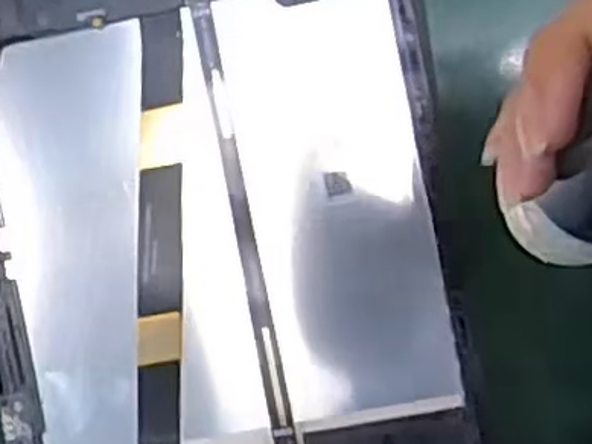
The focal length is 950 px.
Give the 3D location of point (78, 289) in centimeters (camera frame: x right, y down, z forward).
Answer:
(-7.1, 2.2, 30.2)

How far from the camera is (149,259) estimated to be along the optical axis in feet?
0.977

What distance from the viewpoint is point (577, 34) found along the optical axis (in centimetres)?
19.5

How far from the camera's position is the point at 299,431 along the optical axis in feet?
0.990

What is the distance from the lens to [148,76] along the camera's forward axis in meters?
0.298

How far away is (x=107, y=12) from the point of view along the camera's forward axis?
29.6cm

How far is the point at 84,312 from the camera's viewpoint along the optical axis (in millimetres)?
303

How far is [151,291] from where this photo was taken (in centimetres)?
29.8

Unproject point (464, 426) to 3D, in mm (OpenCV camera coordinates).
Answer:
(51, 64, 303)

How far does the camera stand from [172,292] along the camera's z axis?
30.0cm

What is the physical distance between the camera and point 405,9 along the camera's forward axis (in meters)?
0.297

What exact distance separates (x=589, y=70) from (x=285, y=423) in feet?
0.502

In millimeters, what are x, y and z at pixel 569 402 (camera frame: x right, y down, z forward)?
(92, 61, 335)
